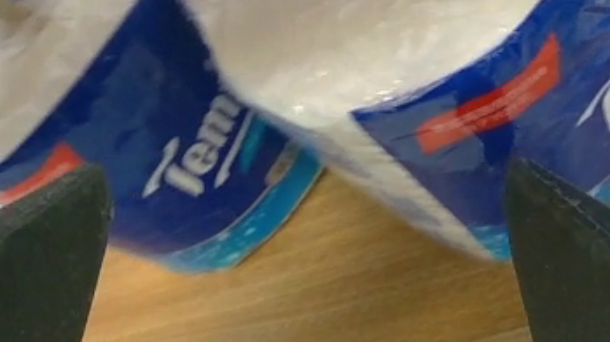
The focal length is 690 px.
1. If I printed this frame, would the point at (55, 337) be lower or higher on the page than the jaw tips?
Lower
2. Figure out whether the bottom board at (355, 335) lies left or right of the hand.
Right
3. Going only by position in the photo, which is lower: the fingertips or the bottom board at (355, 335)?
The bottom board at (355, 335)
